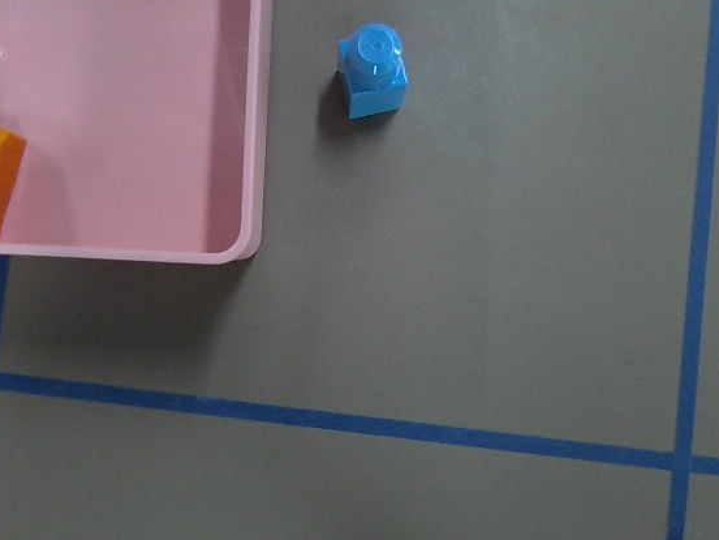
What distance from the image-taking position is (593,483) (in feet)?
1.115

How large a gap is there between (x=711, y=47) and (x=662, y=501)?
0.868 feet

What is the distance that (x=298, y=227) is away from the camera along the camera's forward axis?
1.123 feet

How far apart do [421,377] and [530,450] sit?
0.239 ft

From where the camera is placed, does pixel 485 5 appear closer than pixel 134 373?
No

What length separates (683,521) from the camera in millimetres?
341

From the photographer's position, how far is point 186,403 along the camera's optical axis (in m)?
0.333

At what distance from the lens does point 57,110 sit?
13.35 inches

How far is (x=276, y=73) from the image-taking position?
34.8 centimetres

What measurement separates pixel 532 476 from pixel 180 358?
20.6 centimetres

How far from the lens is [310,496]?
13.10 inches

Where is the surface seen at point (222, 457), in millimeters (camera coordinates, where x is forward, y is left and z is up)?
(332, 76, -103)

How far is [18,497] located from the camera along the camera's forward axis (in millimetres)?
326

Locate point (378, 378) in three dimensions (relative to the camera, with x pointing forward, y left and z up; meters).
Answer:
(0.338, -0.010, -0.061)

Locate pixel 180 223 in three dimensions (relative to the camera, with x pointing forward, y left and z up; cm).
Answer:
(33.8, 10.1, 2.6)

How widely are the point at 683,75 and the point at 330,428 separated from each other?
0.291 metres

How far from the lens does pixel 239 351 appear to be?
0.336 meters

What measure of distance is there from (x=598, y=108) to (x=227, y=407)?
27.4 cm

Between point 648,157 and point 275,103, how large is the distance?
0.219 meters
